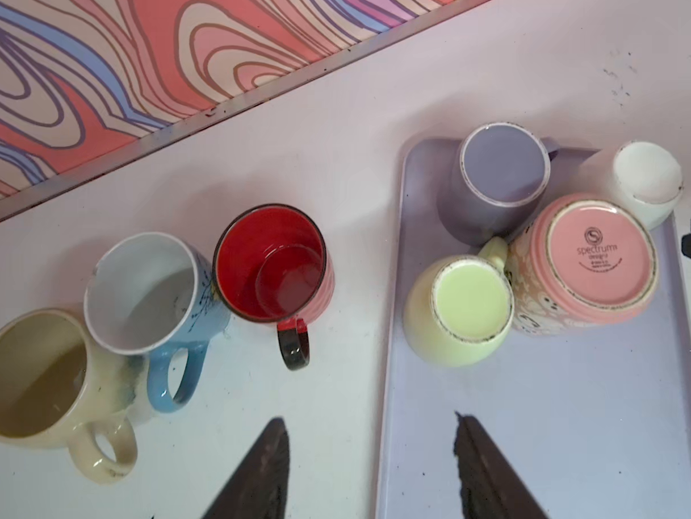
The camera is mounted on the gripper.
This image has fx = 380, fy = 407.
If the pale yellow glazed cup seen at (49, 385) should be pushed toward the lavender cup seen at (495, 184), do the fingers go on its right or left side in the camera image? Left.
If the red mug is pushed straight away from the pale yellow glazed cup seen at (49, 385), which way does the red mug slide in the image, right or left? Right.
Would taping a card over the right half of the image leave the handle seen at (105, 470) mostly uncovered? Yes.
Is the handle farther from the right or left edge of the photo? Right.
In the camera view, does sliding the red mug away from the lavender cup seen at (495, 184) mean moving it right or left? Left.
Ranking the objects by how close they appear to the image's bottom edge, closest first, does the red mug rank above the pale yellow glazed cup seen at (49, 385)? No.
